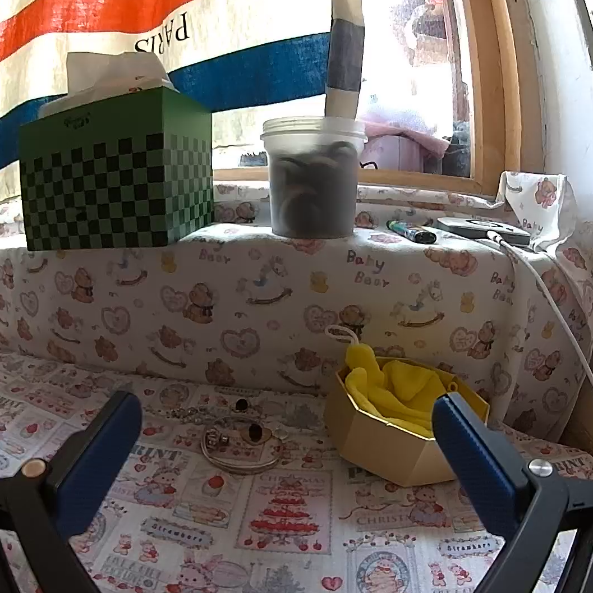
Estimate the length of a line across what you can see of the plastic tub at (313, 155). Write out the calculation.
Physical span ≈ 7.7 cm
Opposite edges: (269, 177), (357, 177)
Apparent span = 357 - 269 = 88 px
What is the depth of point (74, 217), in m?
0.262
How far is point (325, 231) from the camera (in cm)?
29.0
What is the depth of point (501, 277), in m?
0.263
